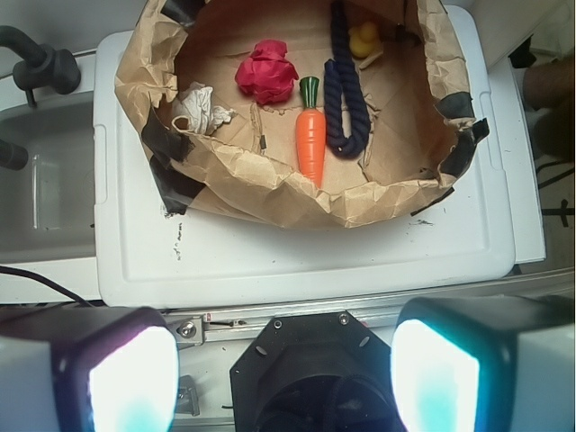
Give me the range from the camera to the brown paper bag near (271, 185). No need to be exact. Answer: 18 centimeters
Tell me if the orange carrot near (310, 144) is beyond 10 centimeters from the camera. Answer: Yes
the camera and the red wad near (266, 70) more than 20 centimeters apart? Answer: Yes
